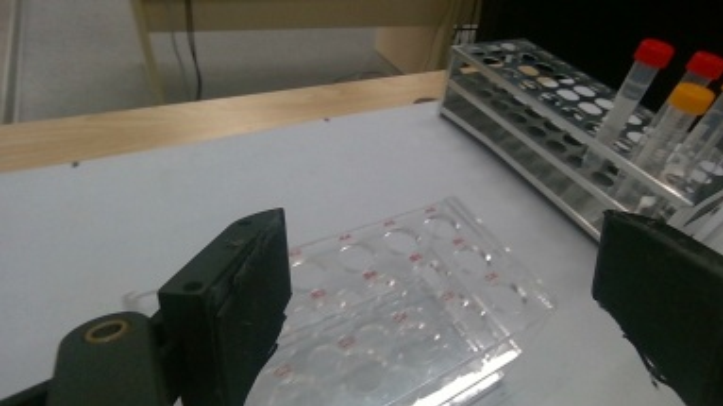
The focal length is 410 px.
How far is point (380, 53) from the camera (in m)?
2.36
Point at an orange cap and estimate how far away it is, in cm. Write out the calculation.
Position in the image: (689, 99)
Edge pixels: (675, 89), (708, 106)
Size in the image = sqrt((708 - 675)**2 + (106 - 89)**2) = 37 px
Actual size ~ 2.1 cm
Distance = focal length * actual size / size in the image = 410 * 2.1 / 37 = 23.3 cm
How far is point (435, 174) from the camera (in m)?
0.36
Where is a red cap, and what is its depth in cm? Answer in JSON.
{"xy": [654, 51], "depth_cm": 27.0}
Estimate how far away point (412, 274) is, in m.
0.18
